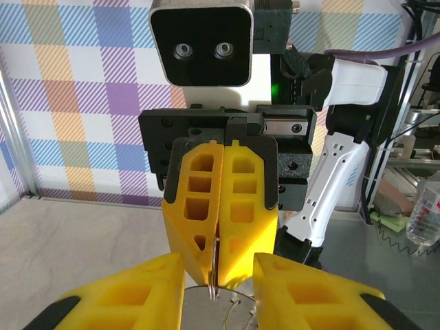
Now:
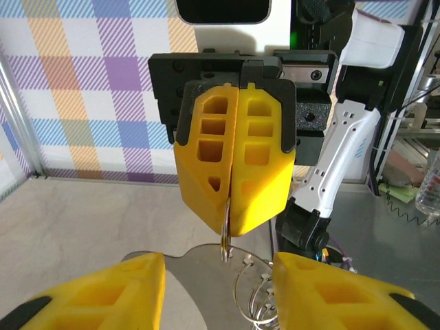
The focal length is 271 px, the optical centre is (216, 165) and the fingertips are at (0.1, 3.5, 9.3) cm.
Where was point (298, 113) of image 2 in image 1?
[281, 162]
